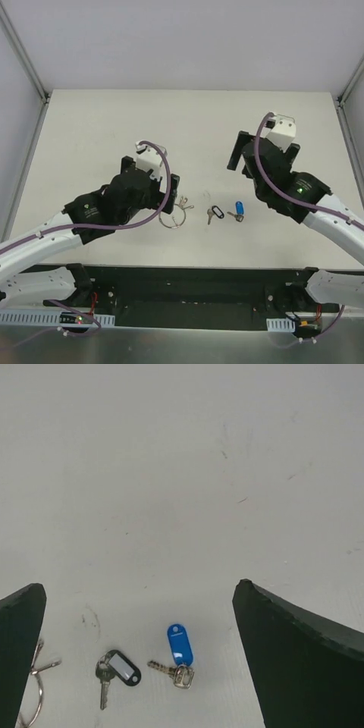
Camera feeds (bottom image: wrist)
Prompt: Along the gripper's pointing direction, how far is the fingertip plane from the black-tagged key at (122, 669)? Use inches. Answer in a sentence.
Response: In the gripper's forward direction, the gap from the tips to the black-tagged key at (122, 669) measures 2.0 in.

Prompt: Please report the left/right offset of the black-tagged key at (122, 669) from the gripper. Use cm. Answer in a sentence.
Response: The lateral move that lines the hand up with the black-tagged key at (122, 669) is 1.9 cm left.

